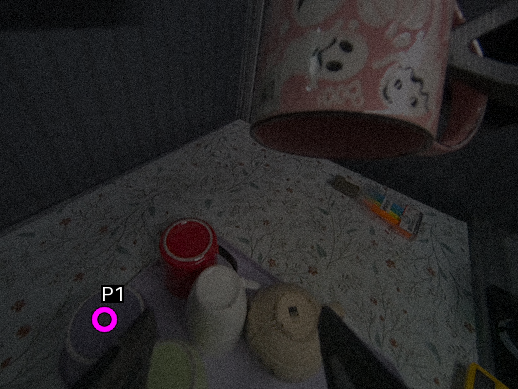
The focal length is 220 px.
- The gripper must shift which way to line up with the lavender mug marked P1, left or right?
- Left.
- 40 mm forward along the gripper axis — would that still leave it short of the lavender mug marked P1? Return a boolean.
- True
